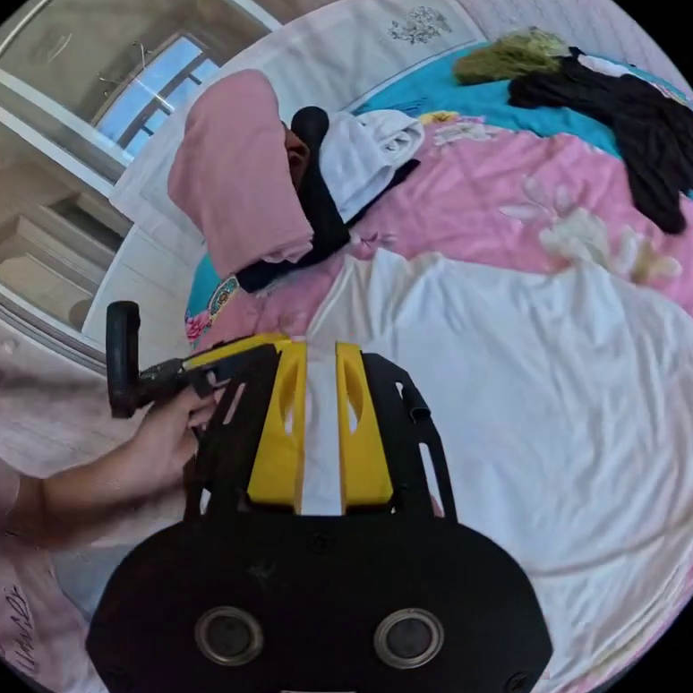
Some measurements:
In the comparison between the spot at pixel column 501, row 508 and the spot at pixel column 307, row 181, the closer to the camera is the spot at pixel column 501, row 508.
A string stretched from the spot at pixel column 501, row 508 to the spot at pixel column 484, row 415 would measure 3.5 inches.
Comparing how far the spot at pixel column 201, row 184 and the spot at pixel column 484, row 415 are from the camera, the farther is the spot at pixel column 201, row 184.
The spot at pixel column 198, row 527 has a depth from the camera of 1.7 inches.
In this image, the depth of the spot at pixel column 463, row 407 is roughly 9.1 inches.
The spot at pixel column 268, row 551 sits 1.6 inches from the camera.
Straight-line distance, the spot at pixel column 268, row 551 to the spot at pixel column 463, row 407: 9.2 inches.
